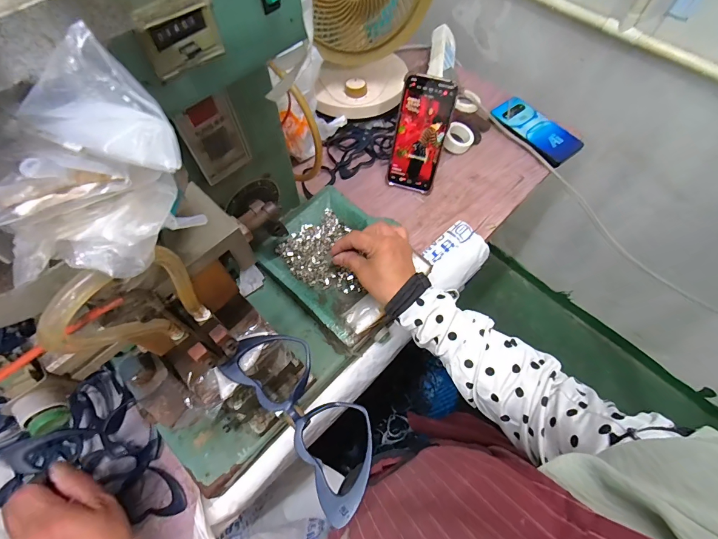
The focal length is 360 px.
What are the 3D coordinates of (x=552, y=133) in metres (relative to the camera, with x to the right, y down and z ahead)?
(0.348, -0.244, 0.639)

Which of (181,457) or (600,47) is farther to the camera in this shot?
(600,47)

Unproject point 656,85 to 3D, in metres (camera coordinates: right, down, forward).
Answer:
(0.569, -0.351, 0.680)

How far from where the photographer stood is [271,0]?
0.735 ft

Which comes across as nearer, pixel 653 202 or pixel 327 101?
pixel 327 101

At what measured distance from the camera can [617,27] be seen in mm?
643

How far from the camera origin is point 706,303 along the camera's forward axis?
2.895 feet

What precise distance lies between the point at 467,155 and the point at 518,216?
2.250 ft

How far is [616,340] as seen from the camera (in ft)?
4.037

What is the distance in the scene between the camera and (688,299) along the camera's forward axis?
909 mm

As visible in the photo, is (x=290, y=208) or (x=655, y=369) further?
(x=655, y=369)

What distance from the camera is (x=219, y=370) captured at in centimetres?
28.2

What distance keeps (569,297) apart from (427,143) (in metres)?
1.016

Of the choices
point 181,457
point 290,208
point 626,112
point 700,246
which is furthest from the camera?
point 700,246

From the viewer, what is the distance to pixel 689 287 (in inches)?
35.40

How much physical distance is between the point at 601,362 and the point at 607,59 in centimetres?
101.7

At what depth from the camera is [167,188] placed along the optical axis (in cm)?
13.6

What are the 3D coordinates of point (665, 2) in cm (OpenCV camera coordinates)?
(50.9, -44.4, 59.0)

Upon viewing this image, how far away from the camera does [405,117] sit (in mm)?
529

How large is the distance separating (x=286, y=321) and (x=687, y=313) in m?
1.104

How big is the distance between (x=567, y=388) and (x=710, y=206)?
76.1 cm

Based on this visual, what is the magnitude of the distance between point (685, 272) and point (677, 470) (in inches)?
37.23

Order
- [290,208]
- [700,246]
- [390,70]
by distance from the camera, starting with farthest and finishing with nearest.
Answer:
[700,246]
[390,70]
[290,208]
